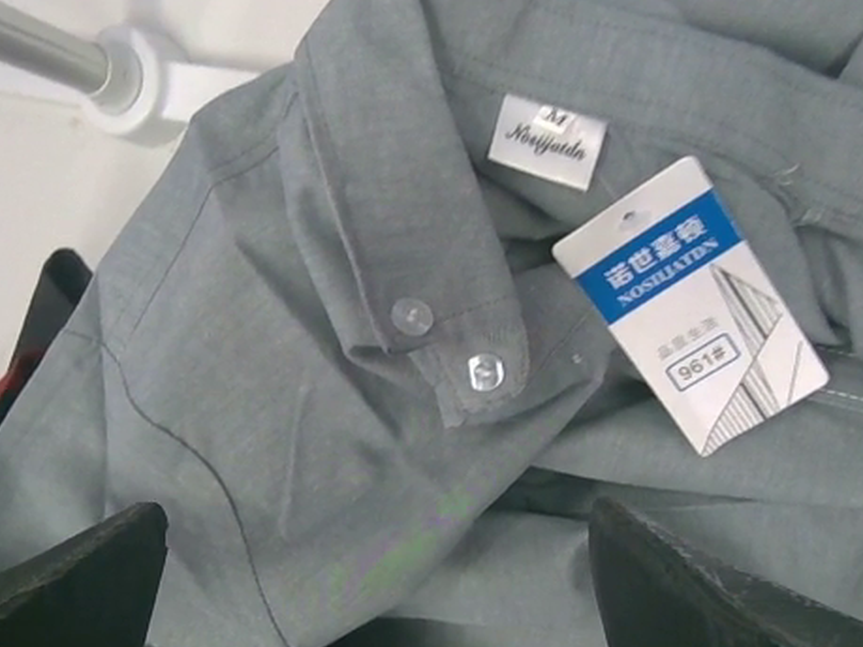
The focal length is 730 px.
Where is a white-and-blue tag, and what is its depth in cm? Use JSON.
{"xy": [689, 330], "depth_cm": 23.8}
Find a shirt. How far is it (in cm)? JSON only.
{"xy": [275, 367], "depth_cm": 24.7}
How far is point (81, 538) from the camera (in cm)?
11.9
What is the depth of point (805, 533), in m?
0.263
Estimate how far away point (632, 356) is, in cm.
24.2
